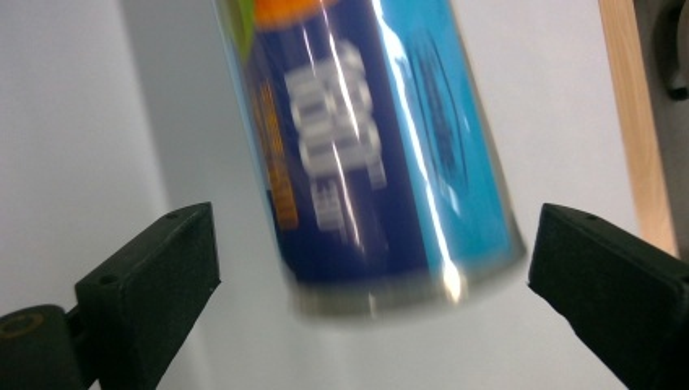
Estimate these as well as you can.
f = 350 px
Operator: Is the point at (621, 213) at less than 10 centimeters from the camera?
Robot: No.
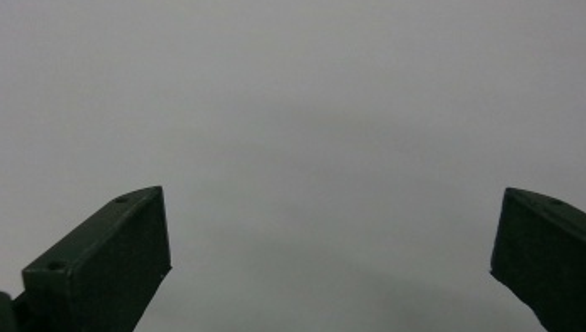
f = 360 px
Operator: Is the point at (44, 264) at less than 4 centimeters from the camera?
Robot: No.
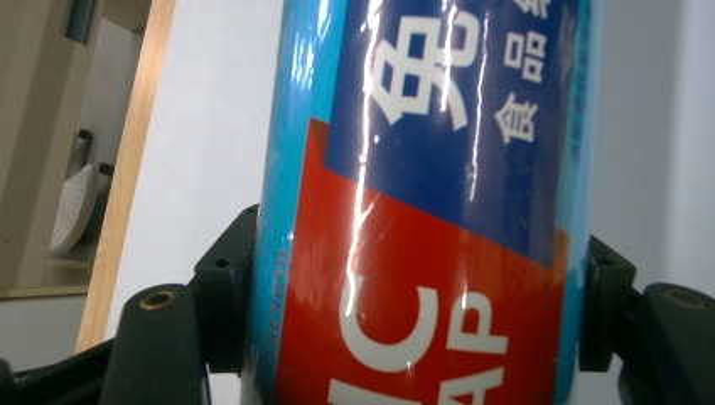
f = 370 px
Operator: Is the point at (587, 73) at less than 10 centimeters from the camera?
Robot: Yes.
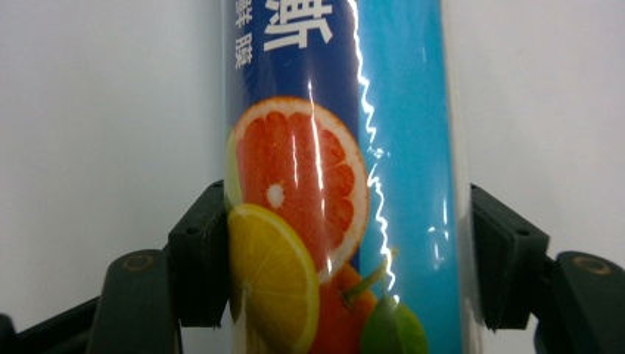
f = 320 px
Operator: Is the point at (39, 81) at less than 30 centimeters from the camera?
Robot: Yes.
